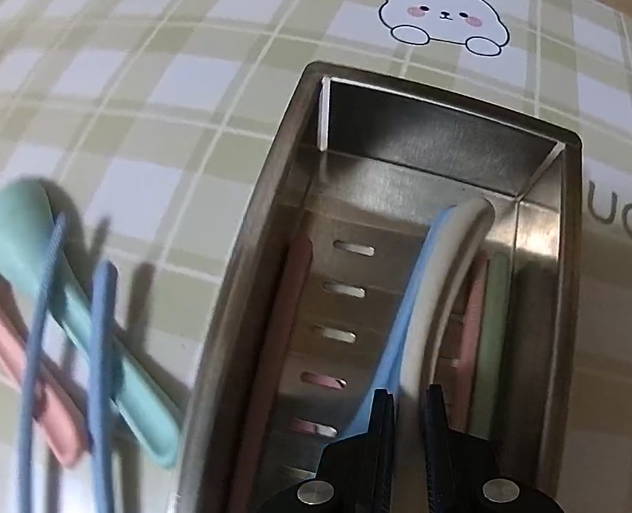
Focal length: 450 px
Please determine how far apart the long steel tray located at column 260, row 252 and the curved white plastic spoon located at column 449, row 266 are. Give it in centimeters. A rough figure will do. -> Around 6 centimeters
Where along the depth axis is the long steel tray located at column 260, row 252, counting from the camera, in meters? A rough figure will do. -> Around 0.12 meters
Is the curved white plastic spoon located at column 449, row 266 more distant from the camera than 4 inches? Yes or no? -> Yes
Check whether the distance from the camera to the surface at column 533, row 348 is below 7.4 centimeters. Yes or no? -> No
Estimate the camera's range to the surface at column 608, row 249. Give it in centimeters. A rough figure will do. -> Around 16 centimeters
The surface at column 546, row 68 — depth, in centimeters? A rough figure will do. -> Around 20 centimeters
